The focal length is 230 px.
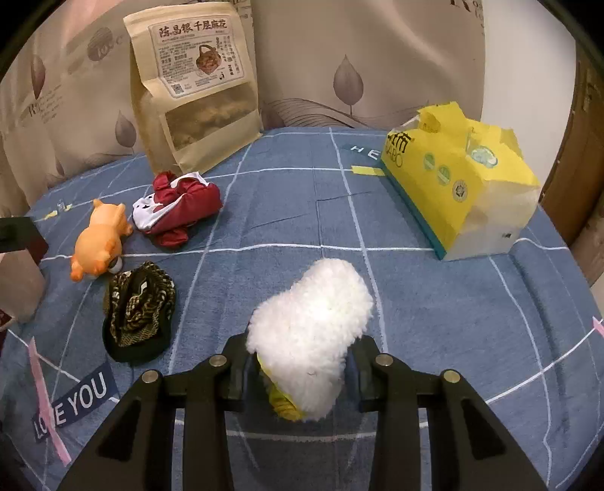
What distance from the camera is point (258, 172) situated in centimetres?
25.2

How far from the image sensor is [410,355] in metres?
0.114

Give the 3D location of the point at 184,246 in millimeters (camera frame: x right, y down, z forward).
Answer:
(-98, -8, 178)

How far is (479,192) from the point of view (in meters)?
0.113

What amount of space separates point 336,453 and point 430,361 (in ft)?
0.241

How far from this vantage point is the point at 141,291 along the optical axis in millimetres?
127

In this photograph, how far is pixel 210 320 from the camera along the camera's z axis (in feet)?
0.436

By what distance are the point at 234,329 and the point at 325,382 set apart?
7.5 cm

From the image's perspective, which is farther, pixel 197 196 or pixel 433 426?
pixel 197 196

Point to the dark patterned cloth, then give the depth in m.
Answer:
(138, 309), 0.116 m

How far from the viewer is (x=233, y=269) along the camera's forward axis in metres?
0.160

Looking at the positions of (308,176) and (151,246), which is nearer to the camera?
(151,246)

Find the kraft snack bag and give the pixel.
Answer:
[194, 85]

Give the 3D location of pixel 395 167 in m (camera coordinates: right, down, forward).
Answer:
(0.099, -0.094, 0.219)

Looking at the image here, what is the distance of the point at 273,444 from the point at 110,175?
19.15 inches

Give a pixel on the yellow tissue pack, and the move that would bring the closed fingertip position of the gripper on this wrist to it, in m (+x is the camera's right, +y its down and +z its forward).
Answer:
(458, 181), offset (0.110, -0.090, 0.001)

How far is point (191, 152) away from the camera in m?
0.236

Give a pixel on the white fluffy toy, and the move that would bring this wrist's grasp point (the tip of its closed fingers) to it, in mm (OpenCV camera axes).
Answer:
(313, 324), offset (3, -13, -52)

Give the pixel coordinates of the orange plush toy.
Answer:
[98, 241]

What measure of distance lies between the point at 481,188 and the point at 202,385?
0.177 meters

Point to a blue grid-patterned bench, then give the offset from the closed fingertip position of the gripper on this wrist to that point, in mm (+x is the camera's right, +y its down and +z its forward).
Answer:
(287, 196), offset (-14, -93, 88)

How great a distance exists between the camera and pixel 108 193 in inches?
10.48

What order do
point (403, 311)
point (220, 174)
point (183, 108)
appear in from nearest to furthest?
point (403, 311)
point (183, 108)
point (220, 174)
